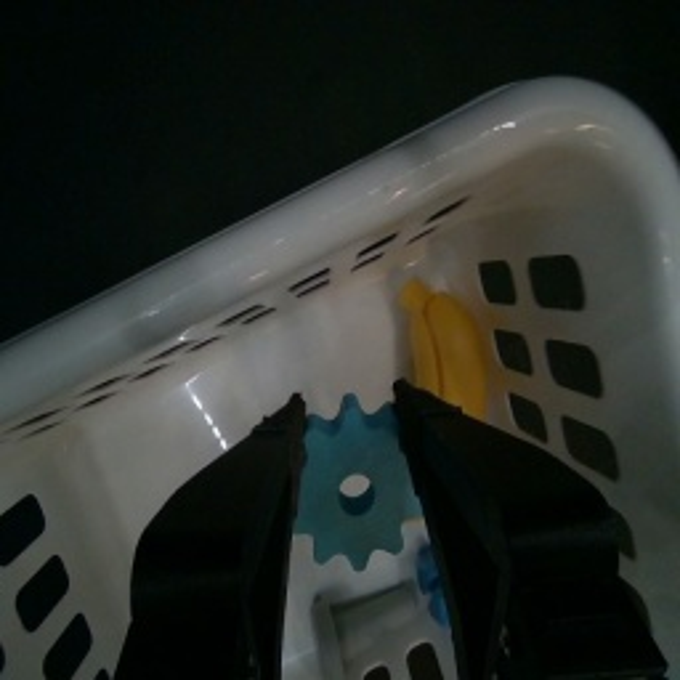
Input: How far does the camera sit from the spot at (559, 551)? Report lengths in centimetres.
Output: That's 7.1 cm.
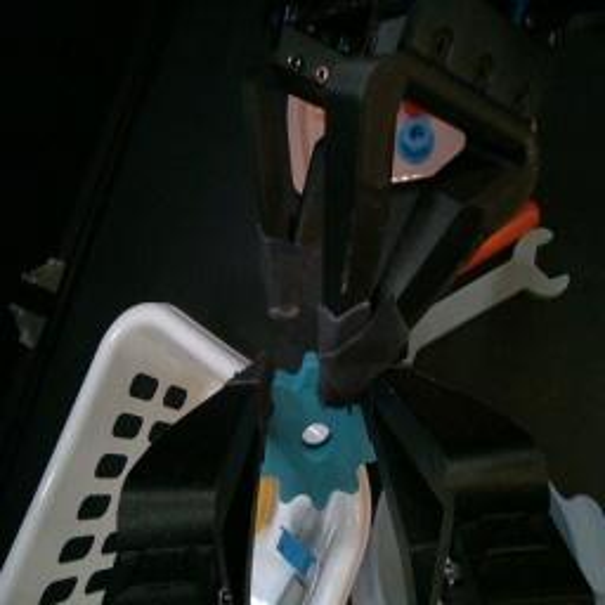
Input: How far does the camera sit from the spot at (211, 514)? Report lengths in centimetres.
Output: That's 6.9 cm.
